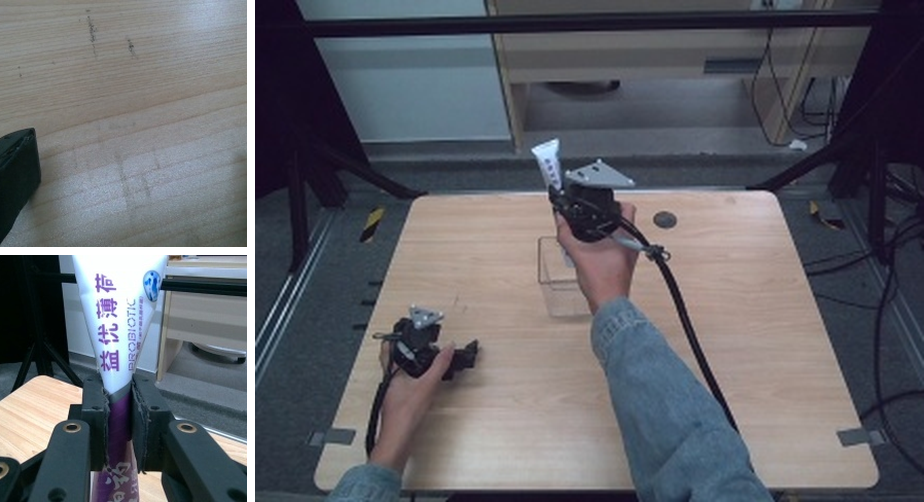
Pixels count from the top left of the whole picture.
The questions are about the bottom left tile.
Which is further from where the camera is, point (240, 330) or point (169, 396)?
point (169, 396)

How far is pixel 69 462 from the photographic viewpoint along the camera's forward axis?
55 mm

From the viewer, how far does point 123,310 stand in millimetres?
82

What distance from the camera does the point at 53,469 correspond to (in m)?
0.052

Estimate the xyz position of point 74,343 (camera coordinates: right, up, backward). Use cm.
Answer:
(-37.2, 26.8, -166.0)

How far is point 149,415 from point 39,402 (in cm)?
42.5

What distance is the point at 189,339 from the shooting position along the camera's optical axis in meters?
1.319

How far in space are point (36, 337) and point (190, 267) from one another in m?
0.931

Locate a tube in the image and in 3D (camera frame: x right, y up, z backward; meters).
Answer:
(117, 316), at (-0.002, 0.023, -0.082)

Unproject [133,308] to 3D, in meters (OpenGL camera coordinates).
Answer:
(0.003, 0.026, -0.083)

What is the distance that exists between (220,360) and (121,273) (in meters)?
1.822

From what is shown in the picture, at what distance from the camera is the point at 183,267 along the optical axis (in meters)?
1.096

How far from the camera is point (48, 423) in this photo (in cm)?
40.8

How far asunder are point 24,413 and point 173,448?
1.381ft

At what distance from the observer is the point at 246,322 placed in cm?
115.6

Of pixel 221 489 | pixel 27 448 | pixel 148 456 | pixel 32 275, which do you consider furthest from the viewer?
pixel 32 275

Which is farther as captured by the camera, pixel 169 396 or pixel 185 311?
pixel 169 396

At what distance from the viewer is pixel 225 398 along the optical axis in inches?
54.98
